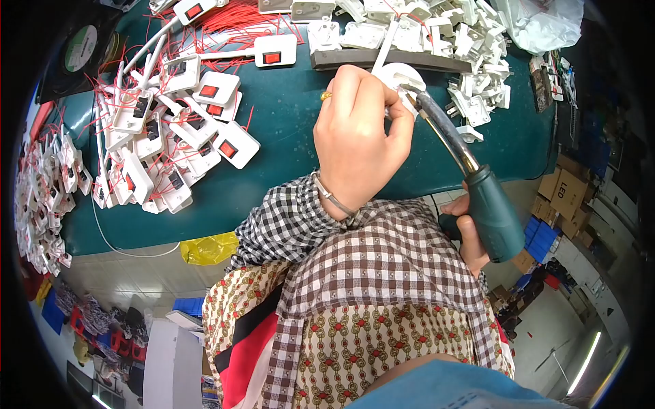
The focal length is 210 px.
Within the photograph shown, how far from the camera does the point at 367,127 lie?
0.139 meters

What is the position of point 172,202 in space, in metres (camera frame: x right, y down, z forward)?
(-0.196, -0.007, 0.197)

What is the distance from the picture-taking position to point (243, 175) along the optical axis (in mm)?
255

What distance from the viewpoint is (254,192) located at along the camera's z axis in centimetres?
27.0

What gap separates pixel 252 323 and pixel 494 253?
0.237 m

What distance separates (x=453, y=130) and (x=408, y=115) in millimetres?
45

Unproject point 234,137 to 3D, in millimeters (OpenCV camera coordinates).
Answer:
(-109, -77, 200)

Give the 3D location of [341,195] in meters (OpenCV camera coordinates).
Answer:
(0.006, -0.011, 0.194)

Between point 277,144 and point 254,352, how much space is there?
0.236m

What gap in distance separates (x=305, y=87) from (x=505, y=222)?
0.837 ft

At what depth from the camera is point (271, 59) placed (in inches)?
7.10

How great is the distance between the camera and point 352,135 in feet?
0.472

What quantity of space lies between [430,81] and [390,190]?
0.617ft

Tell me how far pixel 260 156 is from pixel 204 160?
2.91 inches

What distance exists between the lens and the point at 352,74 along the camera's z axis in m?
0.138

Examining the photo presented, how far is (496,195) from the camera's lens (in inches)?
5.28

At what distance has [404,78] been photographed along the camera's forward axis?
0.171 m

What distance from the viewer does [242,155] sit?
213 mm
